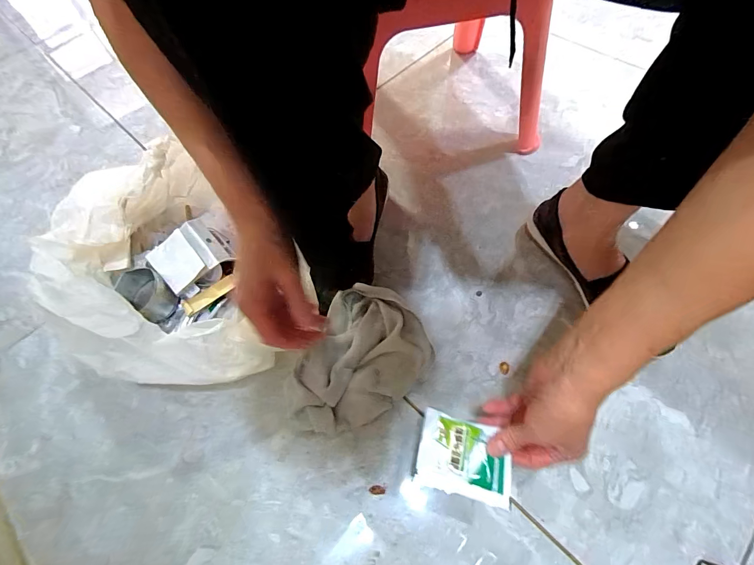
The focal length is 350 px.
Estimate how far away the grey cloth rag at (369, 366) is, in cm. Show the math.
Opposite edges: (394, 291), (313, 431)
Physical size: about 20.2 cm
Apparent size = sqrt((394 - 313)^2 + (431 - 291)^2) = 162 px
Distance = focal length * physical size / apparent size = 350 * 20.2 / 162 = 43.6 cm
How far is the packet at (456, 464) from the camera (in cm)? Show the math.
Opposite edges: (418, 444), (511, 471)
Physical size: about 9.5 cm
Apparent size = sqrt((511 - 418)^2 + (471 - 444)^2) = 97 px
Distance = focal length * physical size / apparent size = 350 * 9.5 / 97 = 34.3 cm
